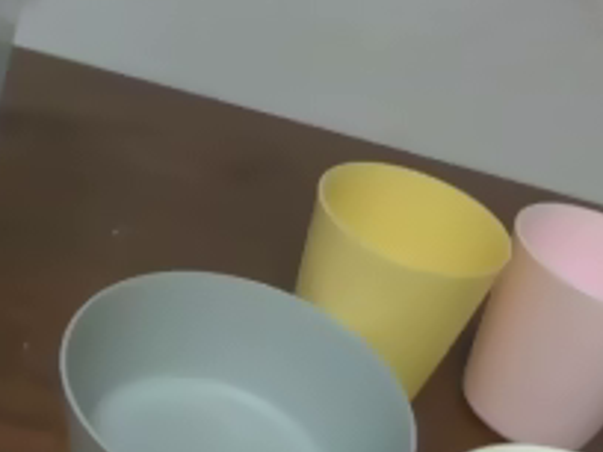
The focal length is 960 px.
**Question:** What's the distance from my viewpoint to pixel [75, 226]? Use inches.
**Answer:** That's 17.6 inches.

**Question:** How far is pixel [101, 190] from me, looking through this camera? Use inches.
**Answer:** It's roughly 18.9 inches from the lens.

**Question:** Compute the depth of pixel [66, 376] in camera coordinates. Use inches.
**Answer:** Around 12.0 inches.

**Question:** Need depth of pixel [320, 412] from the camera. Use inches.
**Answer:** Somewhere near 14.2 inches.

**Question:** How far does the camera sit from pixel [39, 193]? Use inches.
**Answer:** Maybe 18.1 inches.

